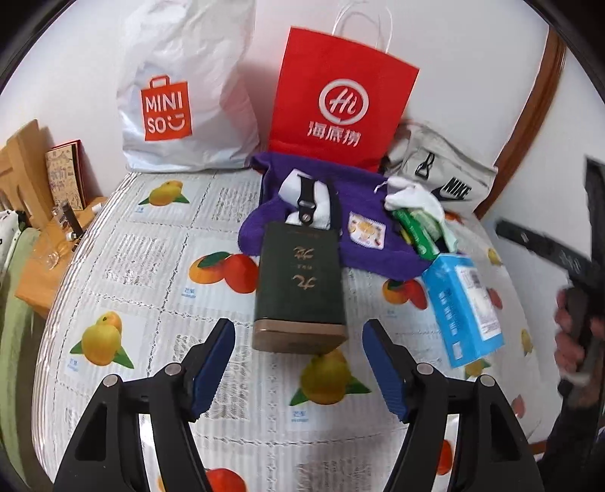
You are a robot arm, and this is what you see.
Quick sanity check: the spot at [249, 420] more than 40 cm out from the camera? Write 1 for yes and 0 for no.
0
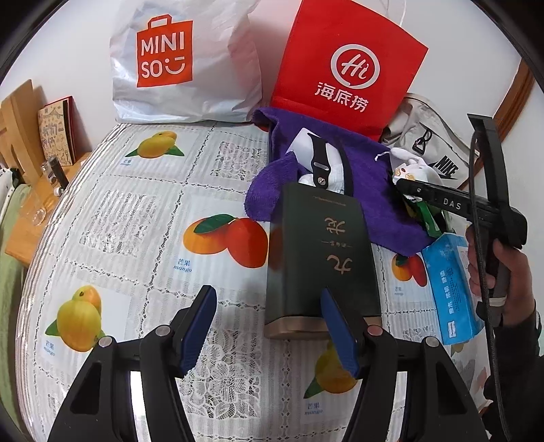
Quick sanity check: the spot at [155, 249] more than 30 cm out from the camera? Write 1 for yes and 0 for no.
0
